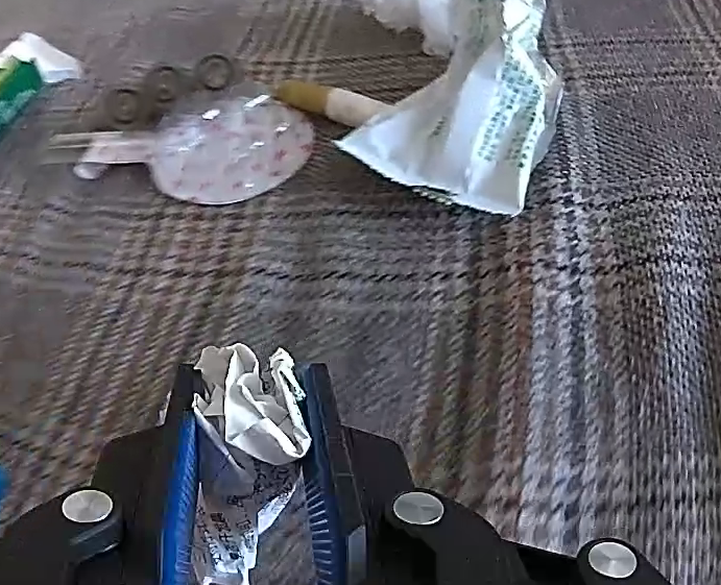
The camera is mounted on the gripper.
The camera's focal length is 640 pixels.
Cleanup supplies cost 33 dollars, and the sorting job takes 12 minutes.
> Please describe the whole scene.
A black and blue gripper holds a crumpled piece of printed paper above a plaid cloth. Further back lie a cigarette butt, a white wrapper with green print, a round pale item with pinkish marks, and three dark rings. Part of something green and white shows at the left edge.
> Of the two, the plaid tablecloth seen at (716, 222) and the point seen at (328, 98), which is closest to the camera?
plaid tablecloth
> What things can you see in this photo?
A gripper, crumpled paper, a cigarette butt, wrappers, small dark rings, a round pinkish-white item and plaid fabric.
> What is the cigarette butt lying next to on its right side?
It is lying next to a white wrapper with green printing.
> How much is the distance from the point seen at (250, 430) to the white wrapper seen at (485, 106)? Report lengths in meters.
0.151
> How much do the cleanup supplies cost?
33 dollars
